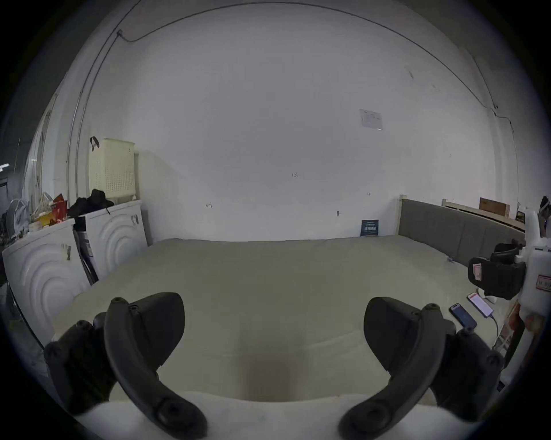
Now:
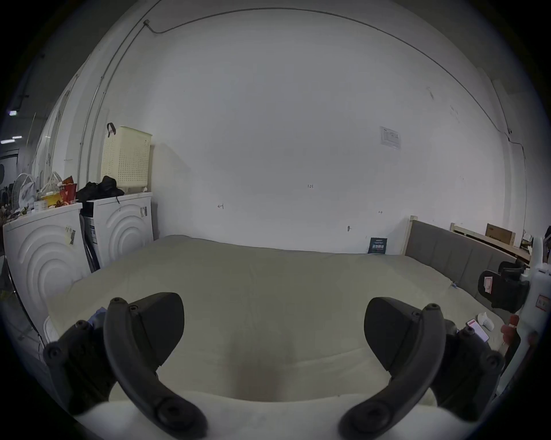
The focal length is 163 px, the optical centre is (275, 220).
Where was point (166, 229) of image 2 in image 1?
[158, 234]
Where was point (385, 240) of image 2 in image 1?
[376, 221]
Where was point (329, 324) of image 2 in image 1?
[324, 308]
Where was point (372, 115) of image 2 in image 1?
[351, 99]
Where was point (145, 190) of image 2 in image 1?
[133, 198]
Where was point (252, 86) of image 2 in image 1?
[228, 83]
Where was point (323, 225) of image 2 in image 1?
[312, 212]
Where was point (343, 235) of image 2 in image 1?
[333, 221]
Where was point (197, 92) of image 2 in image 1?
[175, 96]
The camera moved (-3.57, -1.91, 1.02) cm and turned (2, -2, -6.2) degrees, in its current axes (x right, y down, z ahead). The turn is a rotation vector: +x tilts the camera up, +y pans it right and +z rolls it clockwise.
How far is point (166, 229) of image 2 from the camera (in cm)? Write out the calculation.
Same point in image 1: (158, 234)
Lens distortion: too large to triangulate
Depth by eye ≈ 121.9 cm
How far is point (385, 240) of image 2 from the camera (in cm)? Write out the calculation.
Same point in image 1: (376, 221)
Lens distortion: too large to triangulate
Depth by eye ≈ 117.7 cm
